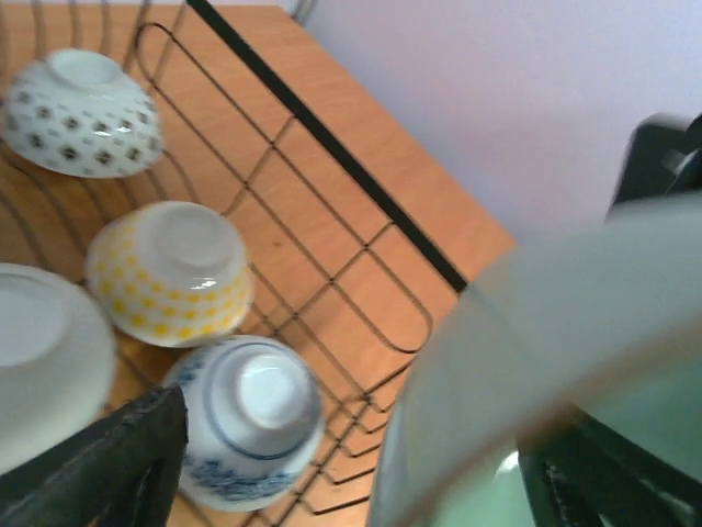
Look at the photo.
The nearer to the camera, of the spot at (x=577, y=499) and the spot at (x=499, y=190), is the spot at (x=577, y=499).
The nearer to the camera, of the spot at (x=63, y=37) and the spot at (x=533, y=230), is the spot at (x=63, y=37).
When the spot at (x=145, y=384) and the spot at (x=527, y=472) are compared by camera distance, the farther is the spot at (x=145, y=384).
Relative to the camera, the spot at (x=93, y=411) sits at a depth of 235 mm.
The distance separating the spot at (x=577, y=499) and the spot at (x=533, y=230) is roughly 802 mm.
